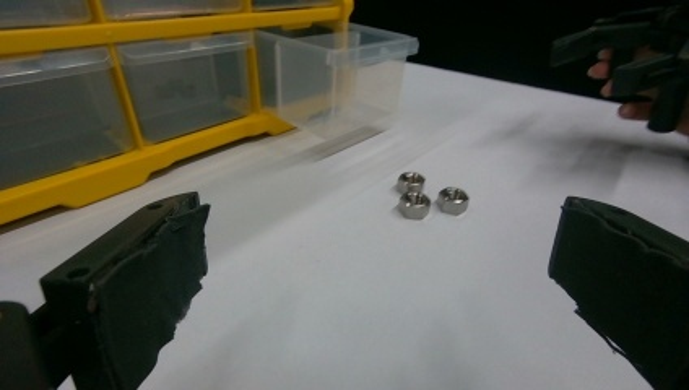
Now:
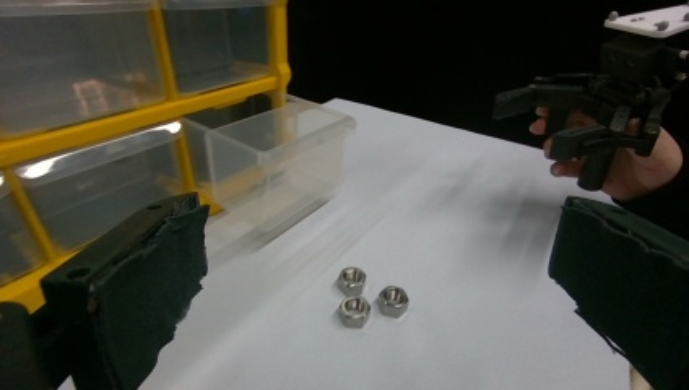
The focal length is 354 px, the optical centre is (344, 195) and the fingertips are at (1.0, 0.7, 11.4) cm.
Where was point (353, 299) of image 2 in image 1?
[413, 193]
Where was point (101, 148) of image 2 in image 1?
[187, 43]
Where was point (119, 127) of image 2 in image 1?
[202, 27]
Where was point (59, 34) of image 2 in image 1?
out of view
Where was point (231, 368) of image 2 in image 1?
[295, 239]
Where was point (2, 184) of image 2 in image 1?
[107, 59]
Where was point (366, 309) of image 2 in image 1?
[426, 203]
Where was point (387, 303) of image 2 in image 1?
[447, 198]
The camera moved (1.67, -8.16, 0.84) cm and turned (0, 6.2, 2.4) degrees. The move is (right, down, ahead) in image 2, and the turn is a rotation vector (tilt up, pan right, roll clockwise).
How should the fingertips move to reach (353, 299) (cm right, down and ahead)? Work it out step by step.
Same point in image 1: (413, 193)
Lens distortion: small
With the camera's turn undone = (413, 193) rotated by (0, -6.2, -2.4) degrees = (374, 191)
Shift in y = 191 − 299 = -108 px
Pixels from centre = 191 − 195 = -4 px
Depth = (focal length × move down − pixels from centre × move ahead) / shift = (354 × (-8.16) − (-4) × 0.84) / (-108) = (-2888.64 − (-3.36)) / (-108) = -2885.28 / (-108) = 26.7 cm
Right of the camera = (x − centre x) × depth / focal length = (353 − 344) × 26.7 / 354 = 0.7 cm
Down from the camera = (y − centre y) × depth / focal length = (299 − 195) × 26.7 / 354 = 7.8 cm
From the fingertips = (right, down, depth) − fingertips = (0.7, 7.8, 26.7) − (1.0, 0.7, 11.4) = (-0.3, 7.1, 15.3) cm
Is that point where the fingertips would close? no
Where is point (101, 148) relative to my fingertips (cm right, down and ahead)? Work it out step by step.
Same point in image 1: (187, 43)
Lens distortion: small
With the camera's turn undone = (187, 43) rotated by (0, -6.2, -2.4) degrees = (132, 42)
Shift in y = 42 − 148 = -106 px
Pixels from centre = 42 − 195 = -153 px
Depth = (focal length × move down − pixels from centre × move ahead) / shift = (354 × (-8.16) − (-153) × 0.84) / (-106) = (-2888.64 − (-128.52)) / (-106) = -2760.12 / (-106) = 26.0 cm
Right of the camera ≈ -18.1 cm
Down from the camera ≈ -3.5 cm
From the fingertips = (right, down, depth) − fingertips = (-18.1, -3.5, 26.0) − (1.0, 0.7, 11.4) = (-19.1, -4.2, 14.6) cm
Is that point where the fingertips would close? no
